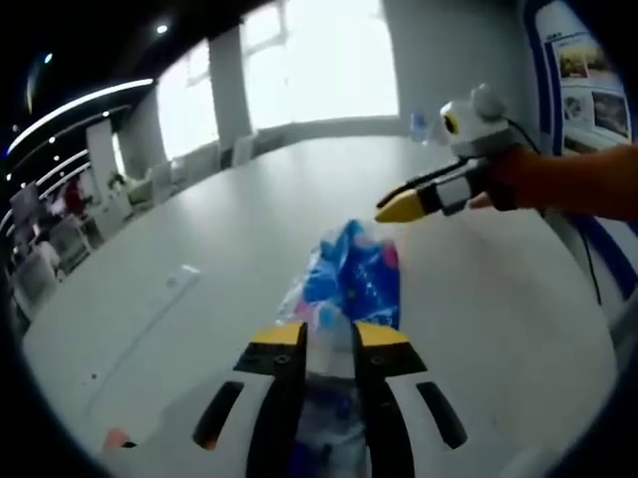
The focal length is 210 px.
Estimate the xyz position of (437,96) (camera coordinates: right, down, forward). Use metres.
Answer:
(1.026, -1.291, 1.480)

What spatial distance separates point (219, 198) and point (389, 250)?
50.8cm

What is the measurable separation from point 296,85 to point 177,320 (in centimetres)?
247.2

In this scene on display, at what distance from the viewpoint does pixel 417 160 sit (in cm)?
68.8

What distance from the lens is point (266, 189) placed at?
21.31 inches

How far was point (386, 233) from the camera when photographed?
11.57 inches

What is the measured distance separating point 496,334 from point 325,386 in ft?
0.505

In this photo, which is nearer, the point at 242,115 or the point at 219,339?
the point at 219,339

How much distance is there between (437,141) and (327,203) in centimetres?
113.7

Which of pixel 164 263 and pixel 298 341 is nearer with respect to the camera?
pixel 298 341

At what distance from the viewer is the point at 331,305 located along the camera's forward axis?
141 millimetres

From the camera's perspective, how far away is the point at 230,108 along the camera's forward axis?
2.255m

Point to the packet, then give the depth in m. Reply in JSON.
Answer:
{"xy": [351, 282], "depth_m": 0.193}

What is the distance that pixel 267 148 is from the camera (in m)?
2.244

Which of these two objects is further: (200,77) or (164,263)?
(200,77)

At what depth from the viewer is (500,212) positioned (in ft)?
1.010

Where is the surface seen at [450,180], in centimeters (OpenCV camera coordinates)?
(12.5, -5.4, 18.5)

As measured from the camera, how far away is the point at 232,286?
22.8 cm
